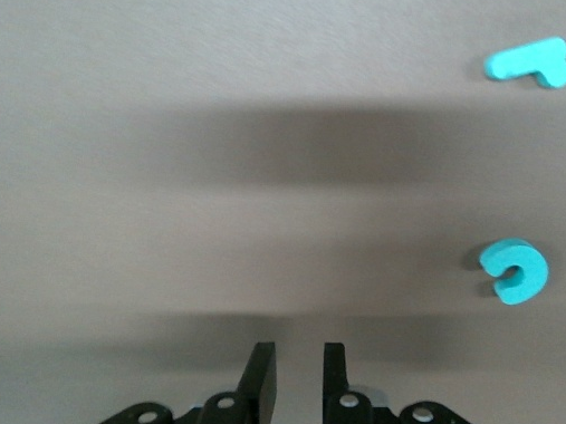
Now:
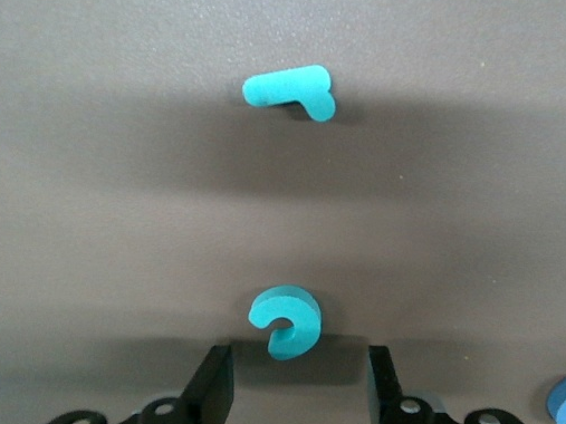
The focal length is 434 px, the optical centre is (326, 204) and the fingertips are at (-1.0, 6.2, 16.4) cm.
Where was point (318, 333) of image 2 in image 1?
[546, 277]
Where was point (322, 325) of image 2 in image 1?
[548, 270]
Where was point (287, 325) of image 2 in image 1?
[516, 272]
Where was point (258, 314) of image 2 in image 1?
[492, 263]
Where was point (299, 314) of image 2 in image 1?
[529, 261]
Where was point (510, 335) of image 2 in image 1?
out of view
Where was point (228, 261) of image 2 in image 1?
[457, 220]
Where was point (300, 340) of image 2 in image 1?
[531, 285]
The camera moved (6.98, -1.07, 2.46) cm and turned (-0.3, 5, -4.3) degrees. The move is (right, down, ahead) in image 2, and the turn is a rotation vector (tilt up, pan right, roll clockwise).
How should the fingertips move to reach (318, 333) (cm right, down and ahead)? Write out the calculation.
Same point in image 1: (546, 277)
Lens distortion: small
Corrected for the turn = (546, 277) rotated by (0.3, -5, 4.3) degrees = (494, 286)
Disparity in x = 494 - 318 = 176 px
Pixels from centre = 494 - 326 = 168 px
Depth = (focal length * move right - pixels from centre * move ahead) / disparity = (434 * 6.98 - 168 * 2.46) / 176 = (3029.32 - 413.28) / 176 = 2616.04 / 176 = 14.9 cm
Right of the camera = (x - centre x) * depth / focal length = (318 - 326) * 14.9 / 434 = -0.3 cm
Down from the camera = (y - centre y) * depth / focal length = (333 - 204) * 14.9 / 434 = 4.4 cm
From the fingertips = (right, down, depth) - fingertips = (-0.3, 4.4, 14.9) - (-1.0, 6.2, 16.4) = (0.7, -1.8, -1.5) cm
Between the fingers? no
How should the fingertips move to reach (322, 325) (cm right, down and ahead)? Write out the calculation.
Same point in image 1: (548, 270)
Lens distortion: small
Corrected for the turn = (548, 270) rotated by (0.3, -5, 4.3) degrees = (497, 280)
Disparity in x = 497 - 322 = 175 px
Pixels from centre = 497 - 326 = 171 px
Depth = (focal length * move right - pixels from centre * move ahead) / disparity = (434 * 6.98 - 171 * 2.46) / 175 = (3029.32 - 420.66) / 175 = 2608.66 / 175 = 14.9 cm
Right of the camera = (x - centre x) * depth / focal length = (322 - 326) * 14.9 / 434 = -0.1 cm
Down from the camera = (y - centre y) * depth / focal length = (325 - 204) * 14.9 / 434 = 4.2 cm
From the fingertips = (right, down, depth) - fingertips = (-0.1, 4.2, 14.9) - (-1.0, 6.2, 16.4) = (0.9, -2.0, -1.5) cm
Between the fingers? no
